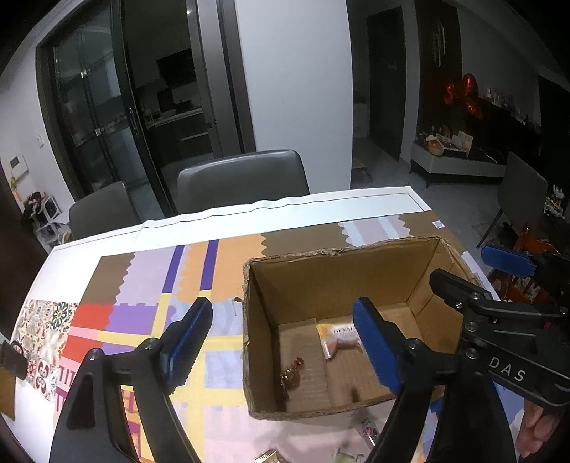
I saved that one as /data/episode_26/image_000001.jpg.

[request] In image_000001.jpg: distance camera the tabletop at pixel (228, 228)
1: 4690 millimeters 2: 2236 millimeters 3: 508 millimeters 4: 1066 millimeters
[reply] 3
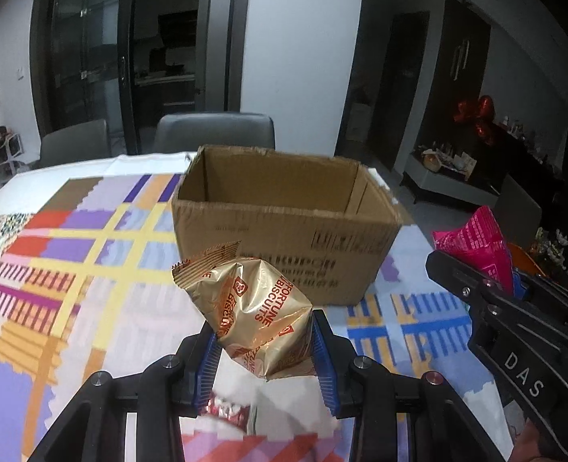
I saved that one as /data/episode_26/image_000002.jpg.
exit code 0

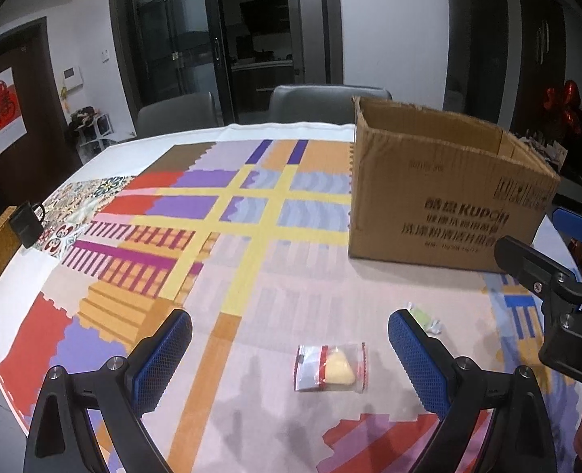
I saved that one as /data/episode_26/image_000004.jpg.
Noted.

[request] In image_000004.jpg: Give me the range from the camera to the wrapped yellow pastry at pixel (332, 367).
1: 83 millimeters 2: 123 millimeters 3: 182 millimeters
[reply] 3
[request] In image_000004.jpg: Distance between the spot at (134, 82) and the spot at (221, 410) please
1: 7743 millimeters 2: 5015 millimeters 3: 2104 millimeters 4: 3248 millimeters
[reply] 3
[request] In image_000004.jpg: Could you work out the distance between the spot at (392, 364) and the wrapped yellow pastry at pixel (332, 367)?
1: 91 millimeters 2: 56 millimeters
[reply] 2
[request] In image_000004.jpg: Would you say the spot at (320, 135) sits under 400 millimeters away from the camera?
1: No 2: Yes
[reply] 1
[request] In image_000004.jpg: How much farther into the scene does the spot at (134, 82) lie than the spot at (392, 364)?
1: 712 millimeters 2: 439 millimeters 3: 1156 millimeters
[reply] 3
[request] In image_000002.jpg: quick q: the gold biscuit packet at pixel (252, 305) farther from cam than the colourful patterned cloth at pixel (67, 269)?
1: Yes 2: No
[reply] 2
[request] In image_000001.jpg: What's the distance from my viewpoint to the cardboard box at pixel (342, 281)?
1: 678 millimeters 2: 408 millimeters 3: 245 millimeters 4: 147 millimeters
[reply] 3
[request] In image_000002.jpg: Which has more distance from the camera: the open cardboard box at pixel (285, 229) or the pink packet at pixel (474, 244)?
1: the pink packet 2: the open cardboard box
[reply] 2
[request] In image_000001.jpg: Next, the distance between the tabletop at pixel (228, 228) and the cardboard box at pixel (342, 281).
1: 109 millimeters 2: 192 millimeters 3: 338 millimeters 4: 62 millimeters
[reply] 3
